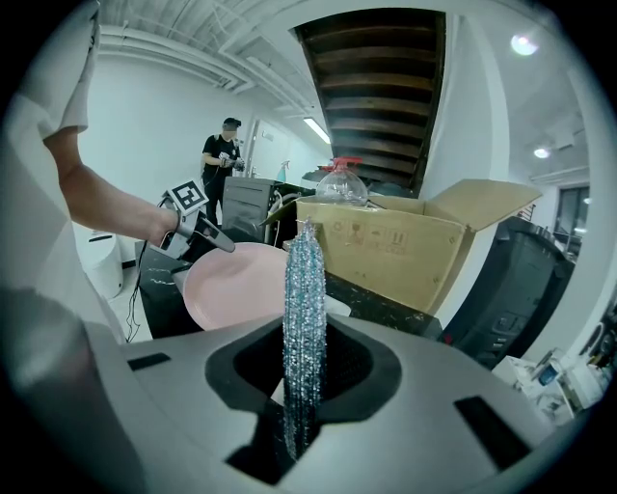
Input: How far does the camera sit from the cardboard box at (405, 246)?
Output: 357 millimetres
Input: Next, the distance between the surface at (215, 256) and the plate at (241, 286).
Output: 92 millimetres
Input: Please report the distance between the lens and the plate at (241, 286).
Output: 313 millimetres
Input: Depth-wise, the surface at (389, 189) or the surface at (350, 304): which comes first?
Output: the surface at (350, 304)
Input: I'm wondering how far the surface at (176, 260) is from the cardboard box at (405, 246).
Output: 675 millimetres
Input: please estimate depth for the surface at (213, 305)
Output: 248 millimetres
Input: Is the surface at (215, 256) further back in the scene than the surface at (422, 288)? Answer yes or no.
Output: no
